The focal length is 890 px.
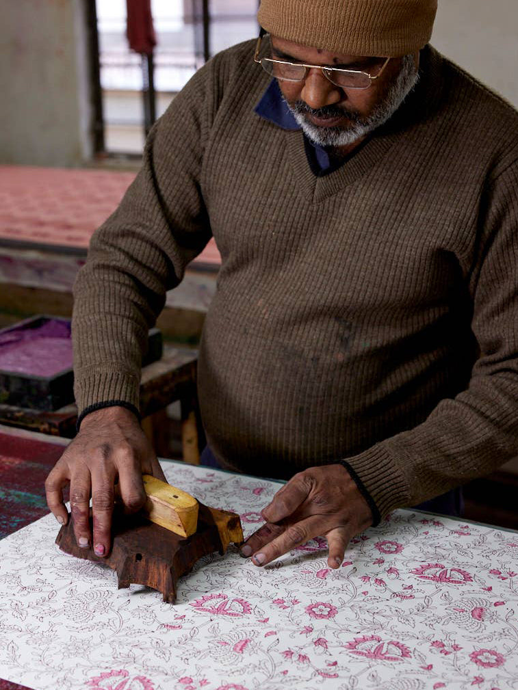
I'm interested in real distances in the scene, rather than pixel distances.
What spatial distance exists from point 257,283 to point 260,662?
704 mm

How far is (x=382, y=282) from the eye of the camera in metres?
1.42

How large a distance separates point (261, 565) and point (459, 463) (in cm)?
36

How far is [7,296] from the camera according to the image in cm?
380

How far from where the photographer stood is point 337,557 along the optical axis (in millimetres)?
1195

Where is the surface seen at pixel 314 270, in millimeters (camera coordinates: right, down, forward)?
(90, -122, 1460)

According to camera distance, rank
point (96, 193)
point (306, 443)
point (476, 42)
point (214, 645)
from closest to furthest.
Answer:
1. point (214, 645)
2. point (306, 443)
3. point (476, 42)
4. point (96, 193)

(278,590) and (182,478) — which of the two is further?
(182,478)

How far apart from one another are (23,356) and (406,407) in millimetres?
966

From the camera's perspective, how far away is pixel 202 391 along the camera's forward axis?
5.46ft

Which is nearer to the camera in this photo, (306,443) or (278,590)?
(278,590)

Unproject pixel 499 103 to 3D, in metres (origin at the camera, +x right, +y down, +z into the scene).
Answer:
(0.38, -0.38, 1.43)

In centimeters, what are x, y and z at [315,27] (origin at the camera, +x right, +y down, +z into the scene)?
(8, -45, 127)

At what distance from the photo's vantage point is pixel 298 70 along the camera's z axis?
1339mm

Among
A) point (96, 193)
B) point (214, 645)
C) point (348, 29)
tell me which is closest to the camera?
point (214, 645)

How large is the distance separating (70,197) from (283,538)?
394cm

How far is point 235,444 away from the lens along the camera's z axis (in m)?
1.60

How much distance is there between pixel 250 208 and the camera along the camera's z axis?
1.52 m

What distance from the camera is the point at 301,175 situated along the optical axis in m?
1.48

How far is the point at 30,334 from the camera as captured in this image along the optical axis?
2246 millimetres

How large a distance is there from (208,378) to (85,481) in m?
0.46

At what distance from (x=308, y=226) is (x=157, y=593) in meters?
0.64
